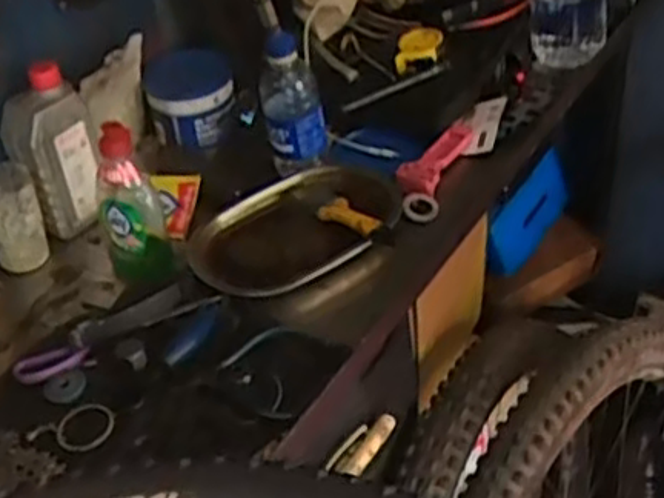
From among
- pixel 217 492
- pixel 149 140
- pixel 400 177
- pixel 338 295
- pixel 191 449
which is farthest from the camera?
pixel 149 140

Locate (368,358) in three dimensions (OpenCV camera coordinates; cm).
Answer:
(3.2, 9.9, 81.8)

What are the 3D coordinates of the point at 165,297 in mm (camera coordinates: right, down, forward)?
(-158, 46, 860)

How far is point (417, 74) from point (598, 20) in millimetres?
285

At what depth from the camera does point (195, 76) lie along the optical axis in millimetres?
1100

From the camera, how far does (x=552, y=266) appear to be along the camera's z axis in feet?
4.636

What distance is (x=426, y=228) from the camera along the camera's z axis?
0.934m

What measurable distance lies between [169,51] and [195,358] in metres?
0.440

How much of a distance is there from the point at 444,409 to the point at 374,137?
1.017 ft

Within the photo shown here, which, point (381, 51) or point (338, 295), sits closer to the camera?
point (338, 295)

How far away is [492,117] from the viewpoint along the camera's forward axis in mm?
1044

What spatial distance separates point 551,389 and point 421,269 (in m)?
0.198

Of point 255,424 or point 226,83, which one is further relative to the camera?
point 226,83

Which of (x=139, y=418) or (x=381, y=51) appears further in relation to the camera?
(x=381, y=51)

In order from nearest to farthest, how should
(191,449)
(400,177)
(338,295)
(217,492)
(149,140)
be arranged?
1. (217,492)
2. (191,449)
3. (338,295)
4. (400,177)
5. (149,140)

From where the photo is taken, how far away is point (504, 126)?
1.046 m

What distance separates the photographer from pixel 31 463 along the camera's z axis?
0.739m

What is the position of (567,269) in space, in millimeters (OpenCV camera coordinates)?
(357, 31, 1388)

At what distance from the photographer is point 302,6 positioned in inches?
44.20

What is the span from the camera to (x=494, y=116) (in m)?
1.046

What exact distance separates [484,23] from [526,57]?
7.0 centimetres

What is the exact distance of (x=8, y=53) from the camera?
2.931 ft

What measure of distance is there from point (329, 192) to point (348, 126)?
0.092m
